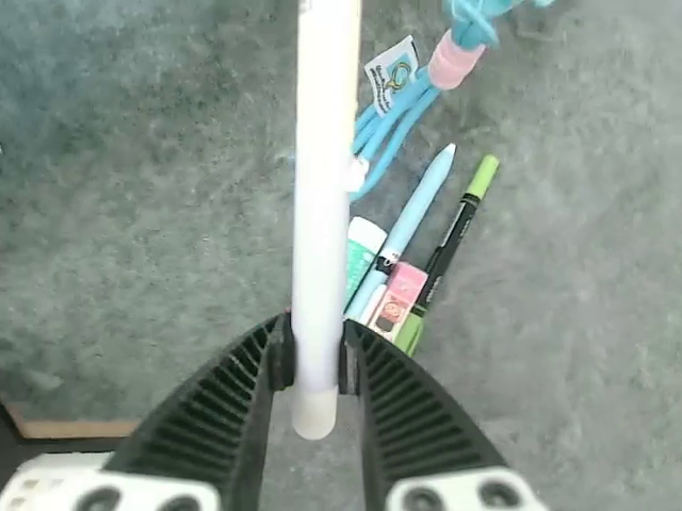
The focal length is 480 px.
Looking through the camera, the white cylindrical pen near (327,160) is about 4.2 in away.
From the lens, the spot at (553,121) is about 10.9 in away.
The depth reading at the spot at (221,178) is 9.3 in.
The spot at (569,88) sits 11.0 in from the camera.
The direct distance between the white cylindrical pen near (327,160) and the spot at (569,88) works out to 9.0 in.
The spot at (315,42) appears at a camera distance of 3.9 in.
